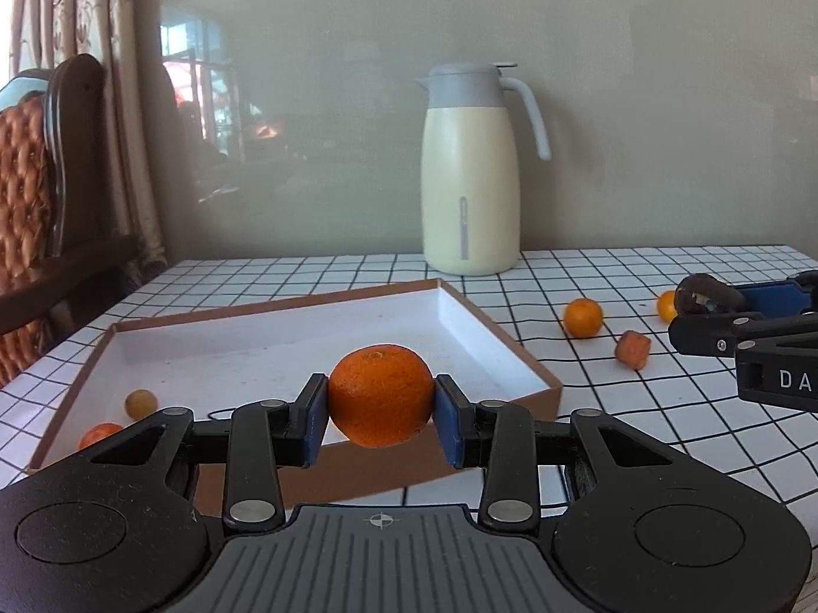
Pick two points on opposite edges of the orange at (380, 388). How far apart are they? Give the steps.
Actual size ≈ 3.3 cm
Edge pixels: (375, 344), (387, 447)
Apparent size = √((387 − 375)² + (447 − 344)²) = 104 px
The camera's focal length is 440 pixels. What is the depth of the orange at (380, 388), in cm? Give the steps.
Distance from the camera = focal length × actual size / apparent size = 440 × 3.3 / 104 = 14.0 cm
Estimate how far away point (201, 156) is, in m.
0.704
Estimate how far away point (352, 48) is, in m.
0.618
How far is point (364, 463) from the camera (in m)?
0.225
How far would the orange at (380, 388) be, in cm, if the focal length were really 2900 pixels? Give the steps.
Distance from the camera = focal length × actual size / apparent size = 2900 × 3.3 / 104 = 92.0 cm
